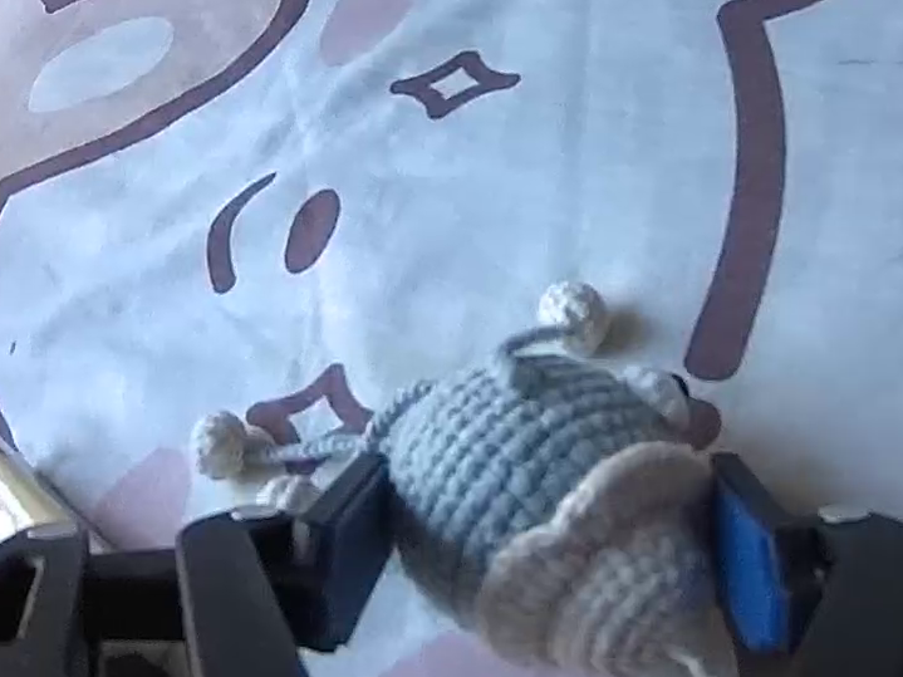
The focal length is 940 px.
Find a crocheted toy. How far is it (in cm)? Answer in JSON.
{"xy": [546, 485], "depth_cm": 11.8}
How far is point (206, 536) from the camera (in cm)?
9.0
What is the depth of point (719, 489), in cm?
11.8
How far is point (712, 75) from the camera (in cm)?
23.6
